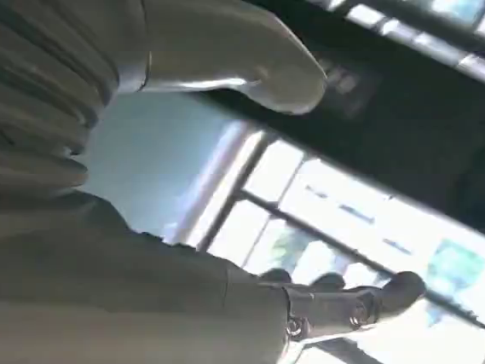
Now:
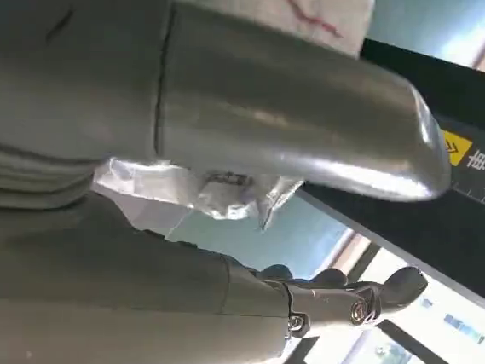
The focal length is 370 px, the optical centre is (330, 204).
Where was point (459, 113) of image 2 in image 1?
[285, 23]
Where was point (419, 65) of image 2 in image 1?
out of view
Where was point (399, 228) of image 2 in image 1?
[248, 109]
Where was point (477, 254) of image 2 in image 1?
[297, 122]
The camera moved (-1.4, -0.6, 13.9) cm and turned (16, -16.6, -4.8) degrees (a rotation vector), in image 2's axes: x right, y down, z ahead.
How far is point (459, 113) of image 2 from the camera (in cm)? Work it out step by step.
In image 1: (285, 23)
Lens distortion: small
With the camera's turn undone = (285, 23) rotated by (-16, 16.6, 4.8) degrees = (403, 139)
Disparity in x = 403 - 459 = -56 px
Pixels from centre = 403 - 330 = 73 px
Depth = (focal length · move right - pixels from centre · move ahead) / disparity = (370 · (-1.4) - 73 · 13.9) / (-56) = (-518 - 1014.7) / (-56) = -1532.7 / (-56) = 27.4 cm
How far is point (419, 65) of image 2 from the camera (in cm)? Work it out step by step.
In image 1: out of view, so can't triangulate
Depth by eye ≈ 29.7 cm
